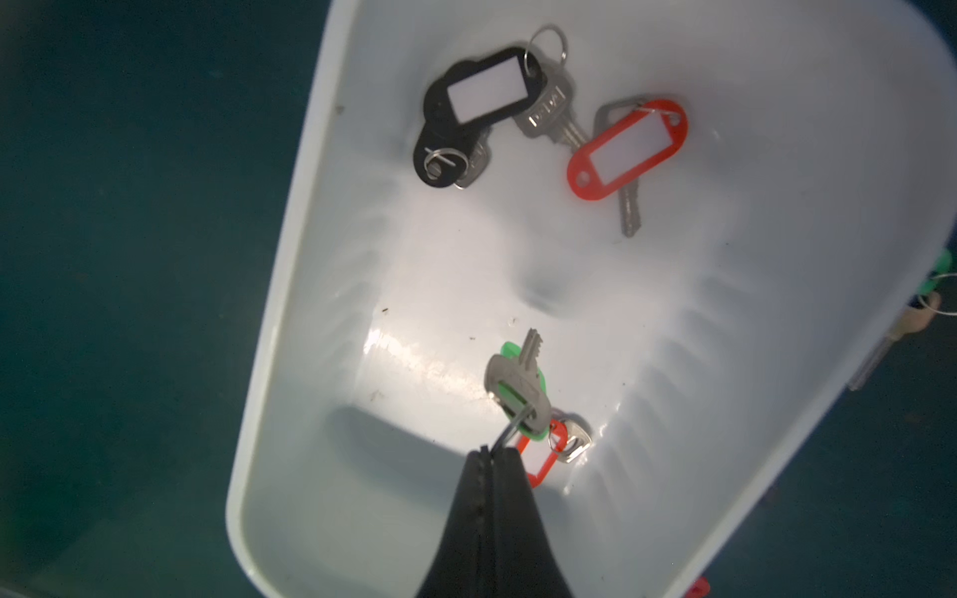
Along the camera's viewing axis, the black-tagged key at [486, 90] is 4.9 in out.
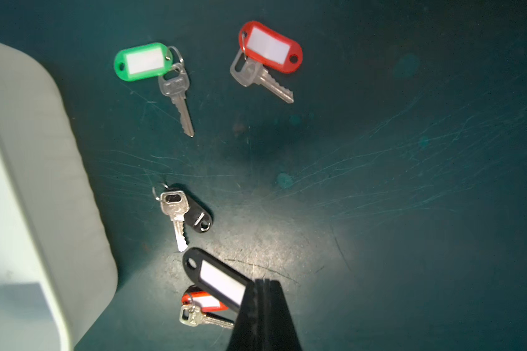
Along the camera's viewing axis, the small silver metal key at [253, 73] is 6.5 in out.
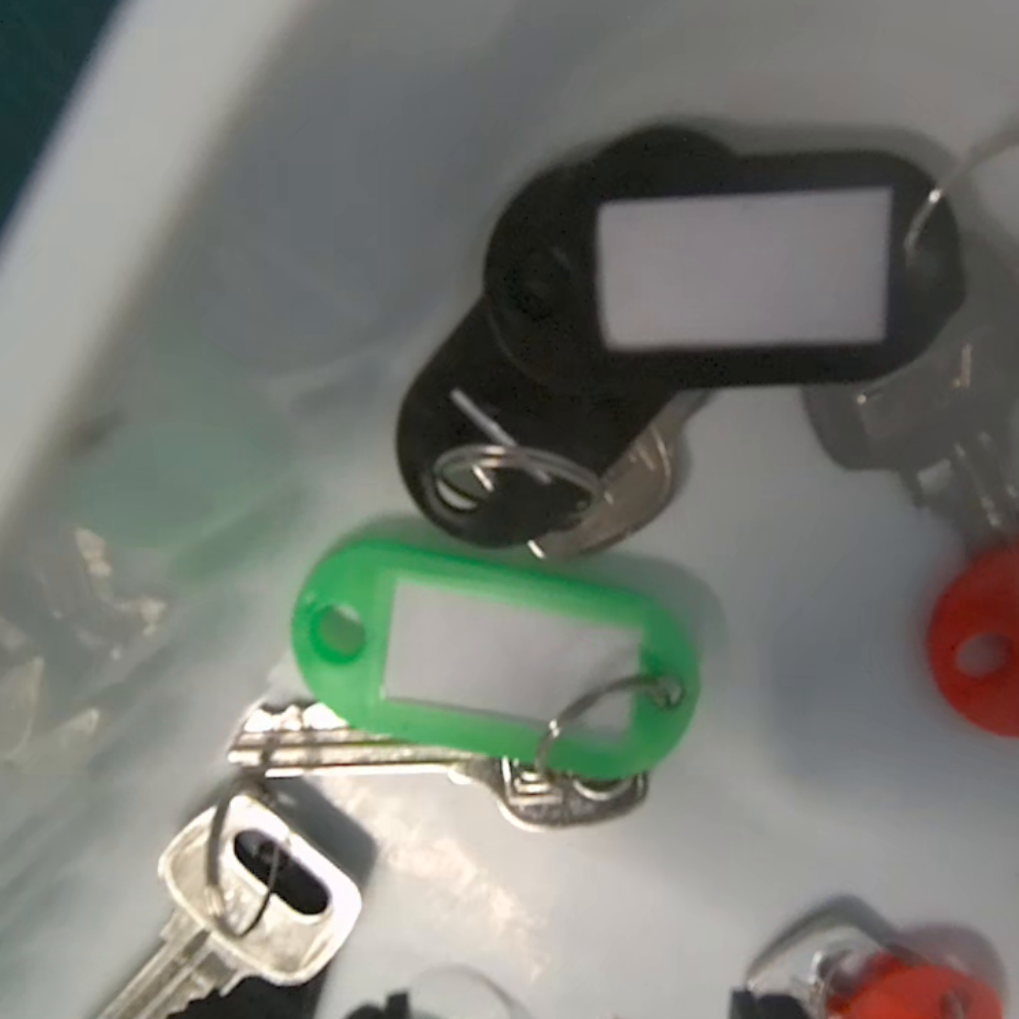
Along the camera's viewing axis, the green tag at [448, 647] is 4.3 in out.
